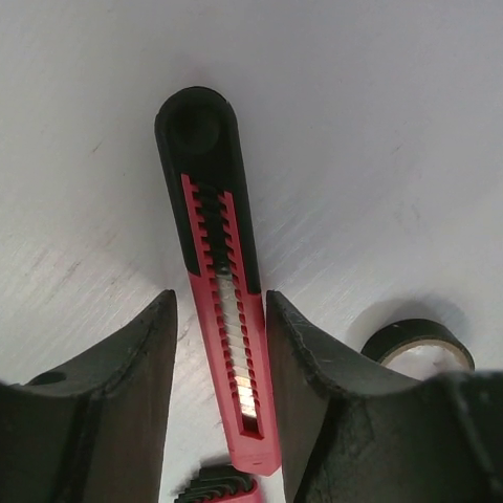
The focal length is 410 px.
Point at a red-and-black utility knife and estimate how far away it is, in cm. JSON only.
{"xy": [196, 123], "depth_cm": 11.9}
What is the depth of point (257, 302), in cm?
14.3
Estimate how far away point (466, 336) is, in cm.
16.5
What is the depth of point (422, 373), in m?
0.17
